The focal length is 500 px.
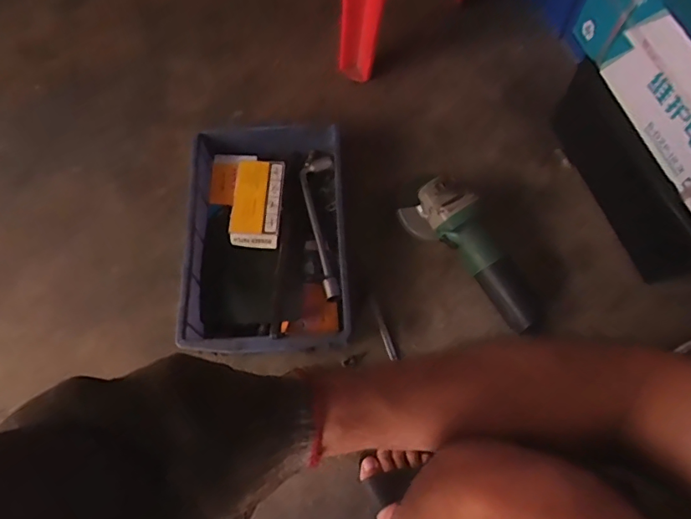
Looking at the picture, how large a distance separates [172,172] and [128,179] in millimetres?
79

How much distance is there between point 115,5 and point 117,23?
5.0cm

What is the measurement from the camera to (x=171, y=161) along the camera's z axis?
2.949 ft

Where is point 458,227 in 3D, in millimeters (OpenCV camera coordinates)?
(166, -47, 739)

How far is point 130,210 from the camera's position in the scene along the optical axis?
2.832 feet

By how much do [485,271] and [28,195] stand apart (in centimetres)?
78.0

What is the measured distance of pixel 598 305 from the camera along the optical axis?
0.810 m

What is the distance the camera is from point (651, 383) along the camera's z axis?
0.312 m

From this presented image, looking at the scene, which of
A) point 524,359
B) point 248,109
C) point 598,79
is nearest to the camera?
point 524,359

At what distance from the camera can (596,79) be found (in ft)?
2.436

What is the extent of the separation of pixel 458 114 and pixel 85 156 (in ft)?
2.283

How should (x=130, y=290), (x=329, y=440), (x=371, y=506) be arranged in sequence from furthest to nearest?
1. (x=130, y=290)
2. (x=371, y=506)
3. (x=329, y=440)

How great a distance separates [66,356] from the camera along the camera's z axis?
0.736m

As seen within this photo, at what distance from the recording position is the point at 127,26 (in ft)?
3.621

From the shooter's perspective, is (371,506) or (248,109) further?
(248,109)

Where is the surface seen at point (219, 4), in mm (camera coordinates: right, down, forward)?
(-275, -556, 1100)

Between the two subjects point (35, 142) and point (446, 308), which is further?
point (35, 142)

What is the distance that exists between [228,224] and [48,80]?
580 mm

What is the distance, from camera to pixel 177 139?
91.3cm

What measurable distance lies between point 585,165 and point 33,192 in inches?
38.41

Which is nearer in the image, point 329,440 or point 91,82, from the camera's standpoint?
point 329,440

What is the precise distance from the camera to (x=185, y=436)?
0.256 meters

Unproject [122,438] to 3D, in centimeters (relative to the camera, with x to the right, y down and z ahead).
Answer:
(-11.0, 8.8, 25.0)
